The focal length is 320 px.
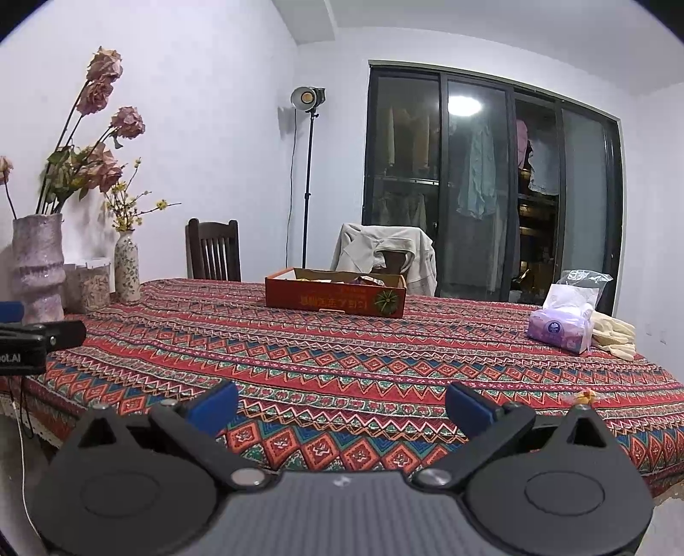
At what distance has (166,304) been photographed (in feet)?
2.33

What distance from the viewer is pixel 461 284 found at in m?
2.34

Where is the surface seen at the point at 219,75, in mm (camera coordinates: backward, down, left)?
(-1120, -1099, 585)

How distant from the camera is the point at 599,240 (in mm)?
2051

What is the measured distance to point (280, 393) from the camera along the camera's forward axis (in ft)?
1.17

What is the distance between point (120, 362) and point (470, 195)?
2.40 metres

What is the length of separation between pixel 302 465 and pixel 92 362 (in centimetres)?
36.7

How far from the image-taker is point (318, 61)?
1.94 metres

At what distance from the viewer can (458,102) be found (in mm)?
2003

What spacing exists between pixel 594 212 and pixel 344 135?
7.160ft

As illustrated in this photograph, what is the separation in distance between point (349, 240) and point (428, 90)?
1566mm

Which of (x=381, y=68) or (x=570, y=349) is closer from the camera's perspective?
(x=570, y=349)

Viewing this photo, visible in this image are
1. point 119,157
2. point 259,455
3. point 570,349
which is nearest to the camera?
point 259,455

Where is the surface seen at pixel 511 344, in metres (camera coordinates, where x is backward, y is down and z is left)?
(-0.565, 0.070, -0.333)

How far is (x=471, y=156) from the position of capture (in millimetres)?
2101

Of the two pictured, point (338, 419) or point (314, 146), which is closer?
point (338, 419)

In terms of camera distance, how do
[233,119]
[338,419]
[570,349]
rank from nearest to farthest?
[338,419] → [570,349] → [233,119]

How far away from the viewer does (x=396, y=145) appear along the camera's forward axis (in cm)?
219.0

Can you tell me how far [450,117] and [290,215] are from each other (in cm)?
147.2

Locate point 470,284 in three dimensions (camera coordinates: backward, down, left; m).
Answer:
(-2.334, -0.188, -0.982)

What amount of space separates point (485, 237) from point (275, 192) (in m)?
1.57

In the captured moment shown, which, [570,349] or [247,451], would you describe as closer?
[247,451]

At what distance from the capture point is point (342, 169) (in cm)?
211.2
